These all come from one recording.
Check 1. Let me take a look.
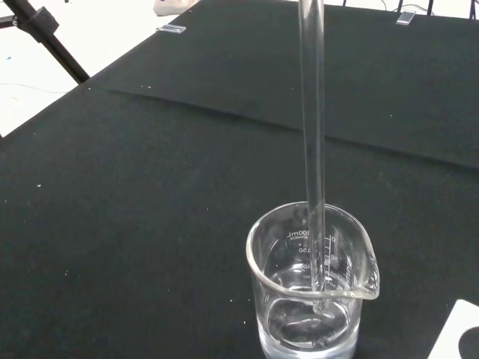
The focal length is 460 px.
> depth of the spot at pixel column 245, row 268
365 mm.
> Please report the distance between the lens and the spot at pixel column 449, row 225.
381 mm.
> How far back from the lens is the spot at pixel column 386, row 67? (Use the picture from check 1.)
577 mm.
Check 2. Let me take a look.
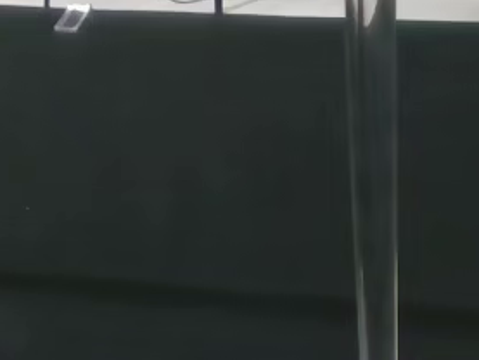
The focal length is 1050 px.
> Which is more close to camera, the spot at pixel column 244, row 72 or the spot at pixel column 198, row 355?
The spot at pixel column 198, row 355.
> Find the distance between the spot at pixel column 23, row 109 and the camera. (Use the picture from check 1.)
1838 mm.
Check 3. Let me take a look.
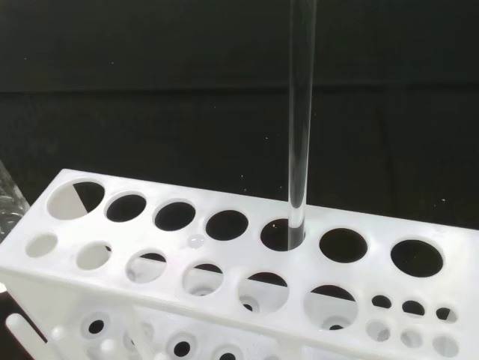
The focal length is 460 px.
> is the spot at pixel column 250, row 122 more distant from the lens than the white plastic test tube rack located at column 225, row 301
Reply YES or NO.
YES.
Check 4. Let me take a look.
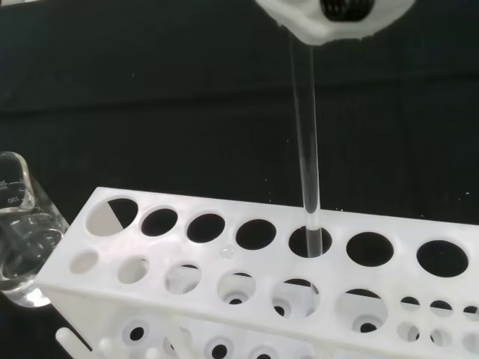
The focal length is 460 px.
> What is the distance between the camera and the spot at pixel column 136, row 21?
664 mm.
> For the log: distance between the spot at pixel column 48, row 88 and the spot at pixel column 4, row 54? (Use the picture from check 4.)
156 mm.
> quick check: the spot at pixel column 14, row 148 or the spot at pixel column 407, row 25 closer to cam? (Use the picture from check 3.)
The spot at pixel column 14, row 148.
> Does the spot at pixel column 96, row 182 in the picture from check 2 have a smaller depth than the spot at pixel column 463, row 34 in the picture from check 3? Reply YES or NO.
NO.
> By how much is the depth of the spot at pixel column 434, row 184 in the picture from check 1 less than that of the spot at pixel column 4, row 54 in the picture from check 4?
248 mm.
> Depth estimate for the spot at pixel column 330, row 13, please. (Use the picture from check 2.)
2502 mm.
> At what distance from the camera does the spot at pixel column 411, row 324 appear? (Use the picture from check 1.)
318 mm.
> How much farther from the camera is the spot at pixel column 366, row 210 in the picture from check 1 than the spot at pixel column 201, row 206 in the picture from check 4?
141 mm.
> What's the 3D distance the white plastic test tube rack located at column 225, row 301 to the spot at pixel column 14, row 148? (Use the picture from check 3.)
335 mm.
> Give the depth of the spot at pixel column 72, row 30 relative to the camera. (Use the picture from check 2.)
837 mm.
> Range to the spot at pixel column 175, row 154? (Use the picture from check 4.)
439 mm.
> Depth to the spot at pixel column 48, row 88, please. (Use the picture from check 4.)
571 mm.
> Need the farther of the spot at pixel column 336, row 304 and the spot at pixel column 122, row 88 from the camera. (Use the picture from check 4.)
The spot at pixel column 122, row 88.
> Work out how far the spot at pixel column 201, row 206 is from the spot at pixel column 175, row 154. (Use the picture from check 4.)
189 mm.
